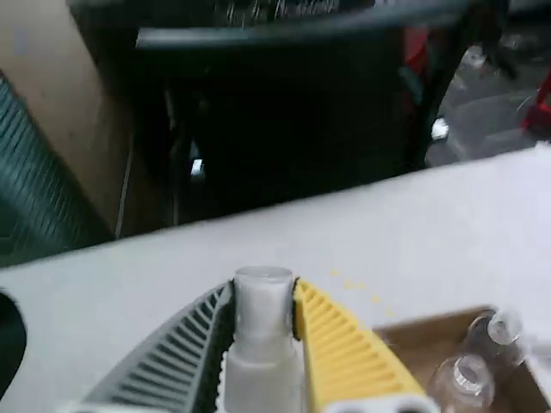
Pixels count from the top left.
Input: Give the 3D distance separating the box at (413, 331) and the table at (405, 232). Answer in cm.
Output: 13.9 cm
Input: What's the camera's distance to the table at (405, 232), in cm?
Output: 43.9 cm
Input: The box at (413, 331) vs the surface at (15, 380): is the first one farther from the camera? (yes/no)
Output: no
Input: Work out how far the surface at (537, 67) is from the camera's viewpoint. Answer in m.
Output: 1.686 m
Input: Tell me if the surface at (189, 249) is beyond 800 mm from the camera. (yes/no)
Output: no
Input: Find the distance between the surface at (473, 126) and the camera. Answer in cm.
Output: 152.9 cm
